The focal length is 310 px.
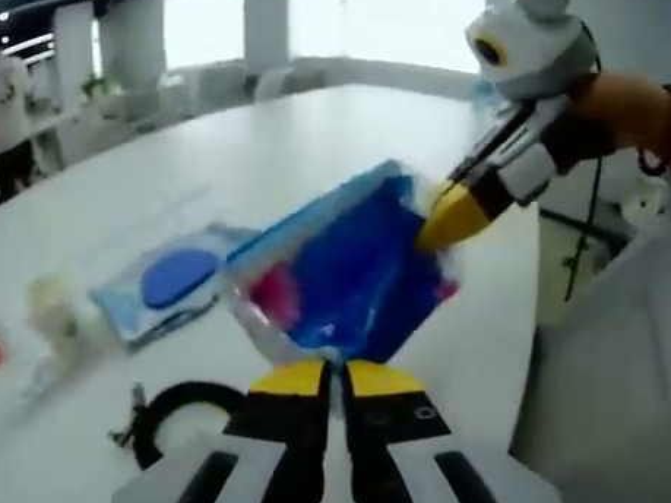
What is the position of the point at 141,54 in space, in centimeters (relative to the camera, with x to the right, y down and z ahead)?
(-305.5, -299.8, 340.6)

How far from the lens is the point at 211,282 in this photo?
33.8 cm

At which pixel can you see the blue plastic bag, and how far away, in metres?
[342,274], 0.155 metres

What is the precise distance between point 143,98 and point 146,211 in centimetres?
260.8

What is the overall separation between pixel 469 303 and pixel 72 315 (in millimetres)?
420

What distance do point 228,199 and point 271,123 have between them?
1.783 ft

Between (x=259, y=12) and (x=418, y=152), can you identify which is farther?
(x=259, y=12)

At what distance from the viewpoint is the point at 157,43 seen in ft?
10.365

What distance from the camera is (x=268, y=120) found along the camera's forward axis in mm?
981

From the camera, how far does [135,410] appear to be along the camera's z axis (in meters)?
0.191

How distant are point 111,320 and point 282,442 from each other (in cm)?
29.4

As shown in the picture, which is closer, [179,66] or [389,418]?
[389,418]

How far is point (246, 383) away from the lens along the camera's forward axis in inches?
9.67

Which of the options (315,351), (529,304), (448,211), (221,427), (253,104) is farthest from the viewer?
(253,104)

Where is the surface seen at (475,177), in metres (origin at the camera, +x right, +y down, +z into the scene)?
(0.081, -0.041, 0.162)

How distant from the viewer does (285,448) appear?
0.210 ft

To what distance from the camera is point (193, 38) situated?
2871 mm

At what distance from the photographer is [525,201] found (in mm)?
159
